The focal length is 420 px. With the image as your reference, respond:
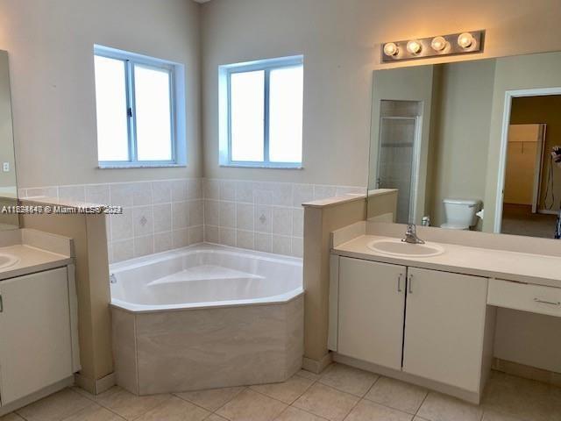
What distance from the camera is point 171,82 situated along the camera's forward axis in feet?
11.7

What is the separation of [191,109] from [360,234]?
1.87m

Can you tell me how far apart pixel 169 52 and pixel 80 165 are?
1.20 meters

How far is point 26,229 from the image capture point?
246 cm

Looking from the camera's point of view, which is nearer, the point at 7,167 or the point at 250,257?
the point at 7,167

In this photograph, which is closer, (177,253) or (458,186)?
(458,186)

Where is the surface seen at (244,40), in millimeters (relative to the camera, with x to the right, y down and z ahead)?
(-298, -1391, 3432)

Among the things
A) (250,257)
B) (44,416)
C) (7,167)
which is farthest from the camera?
(250,257)

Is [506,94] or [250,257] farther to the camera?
[250,257]

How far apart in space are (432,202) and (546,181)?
2.04 feet

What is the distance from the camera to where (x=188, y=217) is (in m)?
3.71

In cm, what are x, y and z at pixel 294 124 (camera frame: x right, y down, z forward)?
(12, -71, 344)

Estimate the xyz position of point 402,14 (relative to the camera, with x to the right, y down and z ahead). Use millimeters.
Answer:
(791, -1268, 2707)

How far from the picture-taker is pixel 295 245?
3.38 m

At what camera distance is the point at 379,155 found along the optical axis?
9.43ft

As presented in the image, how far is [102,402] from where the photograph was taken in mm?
2178

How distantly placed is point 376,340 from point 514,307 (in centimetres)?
75

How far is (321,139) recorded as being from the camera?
10.4 ft

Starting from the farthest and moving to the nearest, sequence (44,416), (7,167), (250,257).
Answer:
1. (250,257)
2. (7,167)
3. (44,416)

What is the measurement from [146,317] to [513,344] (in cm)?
212

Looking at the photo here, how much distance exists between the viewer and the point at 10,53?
2482 mm

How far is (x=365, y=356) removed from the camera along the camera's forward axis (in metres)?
2.43

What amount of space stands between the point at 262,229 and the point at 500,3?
7.42 ft
